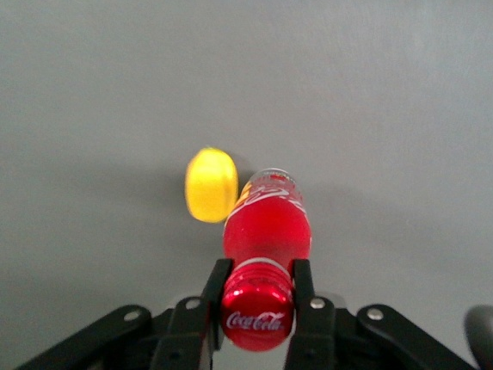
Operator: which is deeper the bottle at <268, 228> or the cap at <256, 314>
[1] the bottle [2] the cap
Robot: [1] the bottle
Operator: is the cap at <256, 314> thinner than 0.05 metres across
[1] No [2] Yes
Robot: [2] Yes
